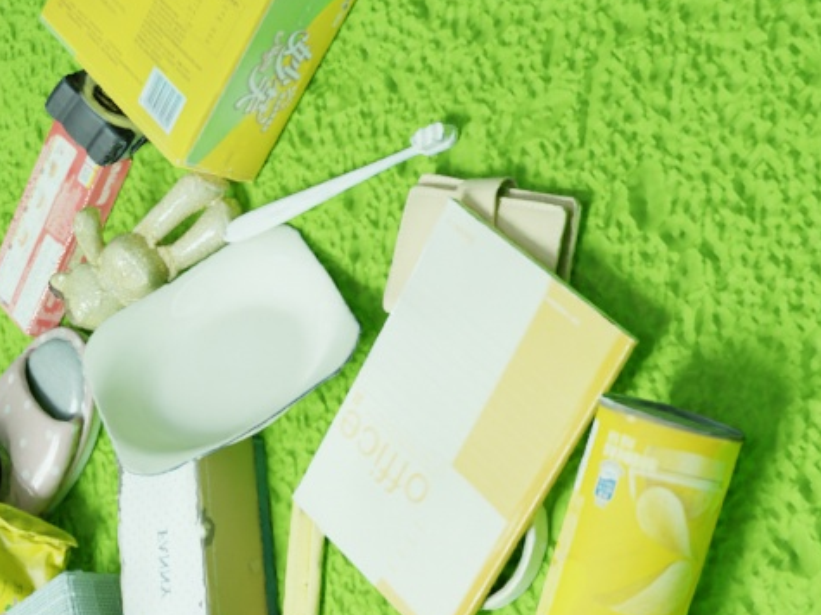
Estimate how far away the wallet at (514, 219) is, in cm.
87.1
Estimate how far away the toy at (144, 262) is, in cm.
106.2
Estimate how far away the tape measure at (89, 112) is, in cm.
109.8
